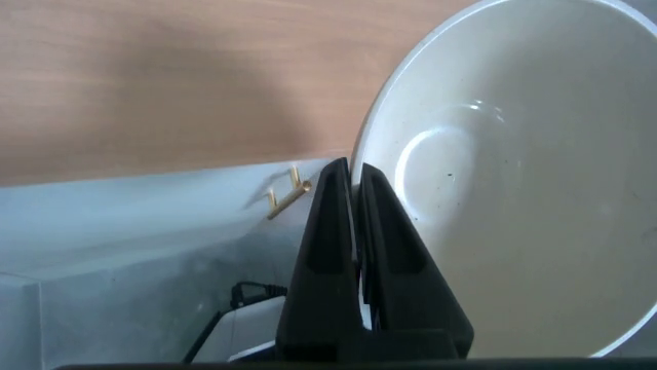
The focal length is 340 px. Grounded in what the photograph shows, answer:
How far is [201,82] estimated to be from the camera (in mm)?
281

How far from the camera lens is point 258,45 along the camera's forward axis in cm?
30.7

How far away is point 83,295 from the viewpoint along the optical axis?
785mm

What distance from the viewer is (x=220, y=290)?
93.5 cm

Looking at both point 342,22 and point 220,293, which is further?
point 220,293

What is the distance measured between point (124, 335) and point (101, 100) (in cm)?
76.7

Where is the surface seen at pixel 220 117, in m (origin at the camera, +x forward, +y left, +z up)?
(0.285, 0.091, 0.061)

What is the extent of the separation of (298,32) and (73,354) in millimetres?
861

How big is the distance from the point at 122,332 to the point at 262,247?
1.340 ft

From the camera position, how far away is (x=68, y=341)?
0.75 m

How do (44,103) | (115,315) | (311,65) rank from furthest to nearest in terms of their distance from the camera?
(115,315) → (311,65) → (44,103)

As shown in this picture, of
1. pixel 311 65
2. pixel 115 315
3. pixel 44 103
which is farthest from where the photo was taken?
pixel 115 315

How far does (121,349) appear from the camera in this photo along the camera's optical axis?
78.8 cm

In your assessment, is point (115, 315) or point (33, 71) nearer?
point (33, 71)

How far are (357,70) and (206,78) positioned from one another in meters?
0.15

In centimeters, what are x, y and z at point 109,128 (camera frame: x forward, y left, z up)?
(24.3, 16.0, 4.4)

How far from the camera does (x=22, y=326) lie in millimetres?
654

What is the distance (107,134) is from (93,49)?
65 mm

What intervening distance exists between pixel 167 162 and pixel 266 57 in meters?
0.13

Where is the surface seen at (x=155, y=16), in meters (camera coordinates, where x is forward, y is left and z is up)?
(0.269, 0.139, 0.140)

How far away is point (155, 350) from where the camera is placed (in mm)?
819

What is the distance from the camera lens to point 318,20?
13.23 inches

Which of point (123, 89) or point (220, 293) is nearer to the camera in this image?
point (123, 89)
